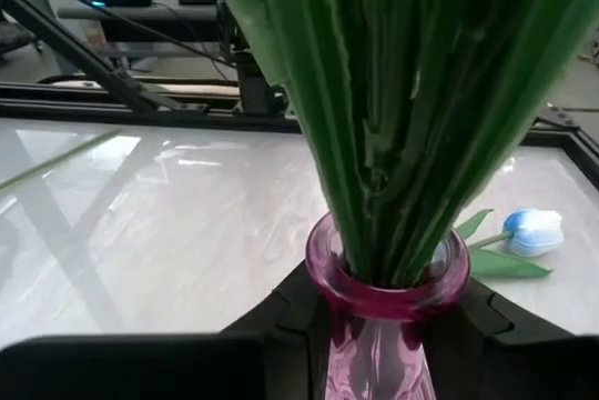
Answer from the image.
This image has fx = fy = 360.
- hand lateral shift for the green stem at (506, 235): right 11.7 cm
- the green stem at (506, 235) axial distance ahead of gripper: 15.1 cm
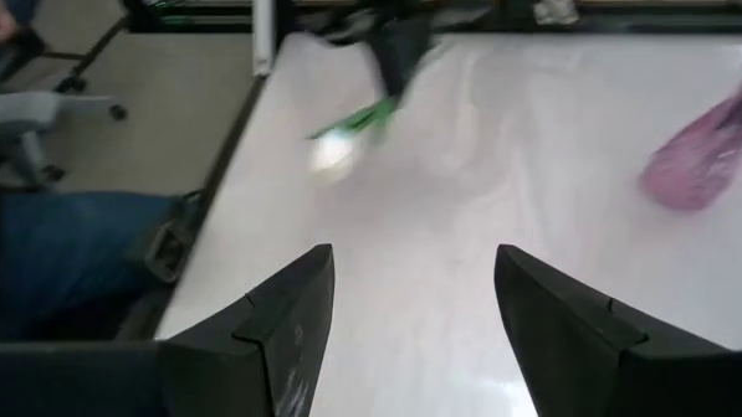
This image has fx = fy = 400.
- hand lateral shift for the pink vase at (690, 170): right 28.3 cm
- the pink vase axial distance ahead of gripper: 26.4 cm
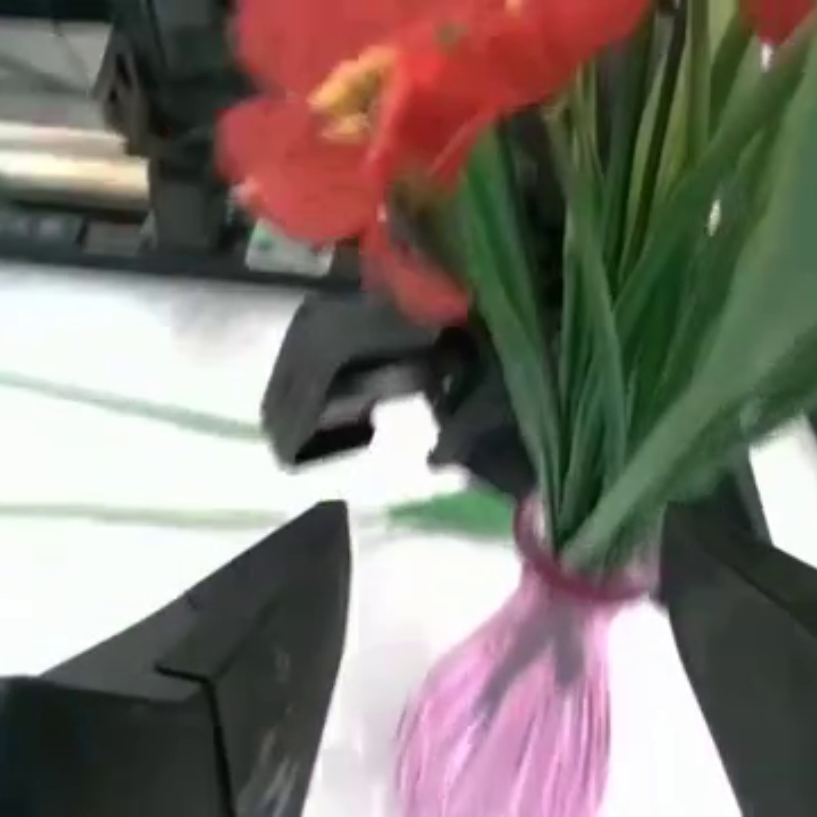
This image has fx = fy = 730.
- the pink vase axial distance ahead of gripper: 9.3 cm
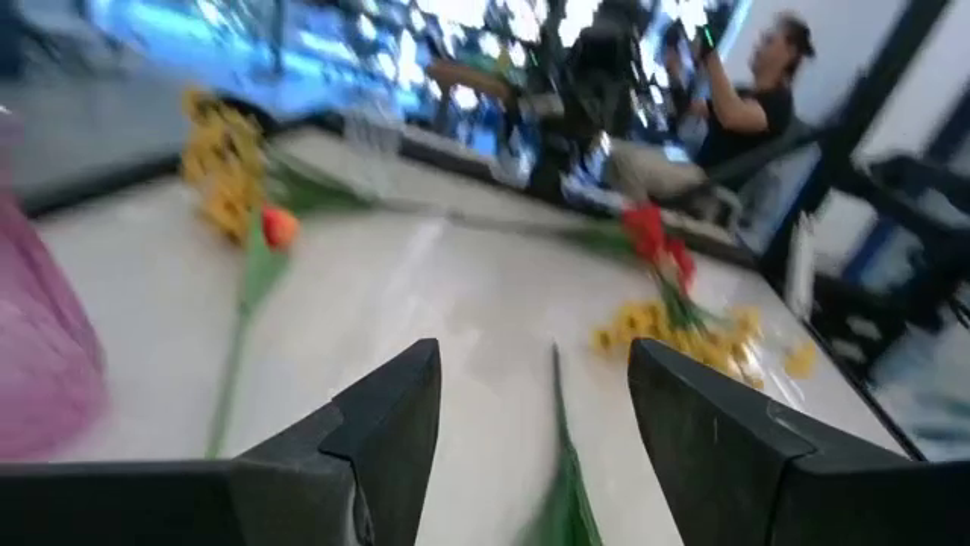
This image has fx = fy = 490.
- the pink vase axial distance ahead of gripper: 8.7 cm
